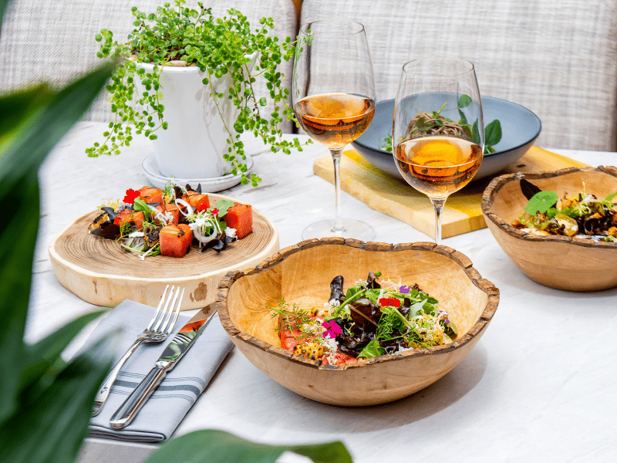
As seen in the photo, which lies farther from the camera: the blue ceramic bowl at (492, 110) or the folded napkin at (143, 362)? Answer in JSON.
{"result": "blue ceramic bowl"}
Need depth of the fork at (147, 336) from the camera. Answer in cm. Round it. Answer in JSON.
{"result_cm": 81}
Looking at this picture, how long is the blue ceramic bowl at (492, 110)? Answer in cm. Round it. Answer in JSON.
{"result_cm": 23}
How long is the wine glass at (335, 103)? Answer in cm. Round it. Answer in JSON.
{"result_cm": 23}
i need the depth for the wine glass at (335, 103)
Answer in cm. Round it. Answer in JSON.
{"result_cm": 100}
